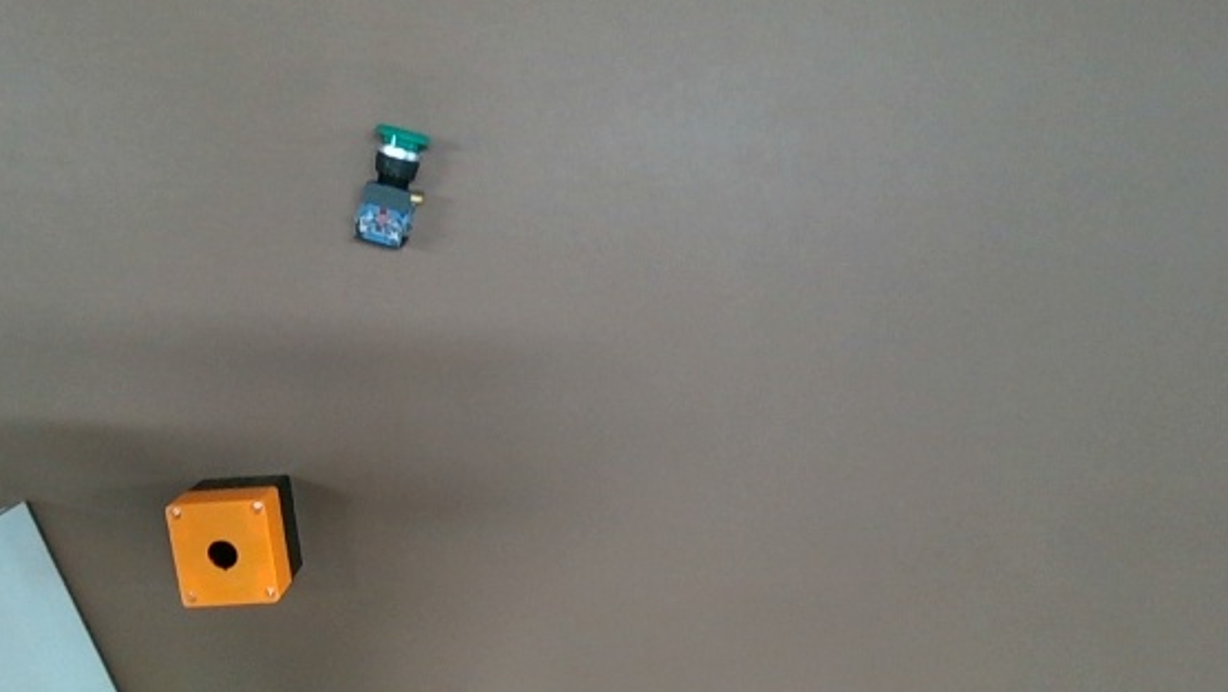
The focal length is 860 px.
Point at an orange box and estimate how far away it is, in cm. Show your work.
Position in the image: (237, 525)
Edges: (173, 547), (296, 538)
Span in pixels = sqrt((296 - 173)**2 + (547 - 538)**2) = 123 px
Physical span ~ 8.7 cm
Depth = focal length * physical span / span in pixels = 860 * 8.7 / 123 = 60.8 cm
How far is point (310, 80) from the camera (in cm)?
58.8
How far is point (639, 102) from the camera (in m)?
0.587
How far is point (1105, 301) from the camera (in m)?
0.612
